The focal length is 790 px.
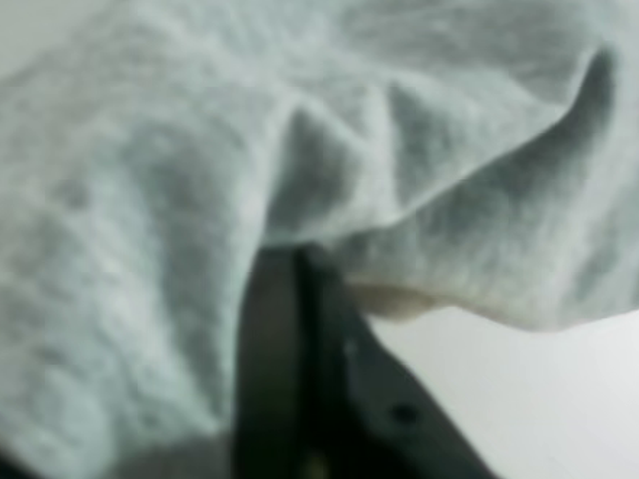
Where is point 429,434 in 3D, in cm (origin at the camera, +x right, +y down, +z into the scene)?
(1.2, 2.2, 8.6)

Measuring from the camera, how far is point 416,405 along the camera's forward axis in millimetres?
91

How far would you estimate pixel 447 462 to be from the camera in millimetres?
80

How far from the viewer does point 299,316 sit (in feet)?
0.34

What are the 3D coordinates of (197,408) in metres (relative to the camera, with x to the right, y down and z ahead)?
(-0.015, 0.020, 0.092)

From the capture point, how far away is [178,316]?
0.10 m

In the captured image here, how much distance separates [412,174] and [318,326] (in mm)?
45

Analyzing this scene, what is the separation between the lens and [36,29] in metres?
0.16

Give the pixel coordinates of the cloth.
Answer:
(461, 57)

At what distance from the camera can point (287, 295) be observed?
0.10 meters

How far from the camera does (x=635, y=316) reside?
20.4 centimetres

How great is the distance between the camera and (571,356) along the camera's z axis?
197 millimetres
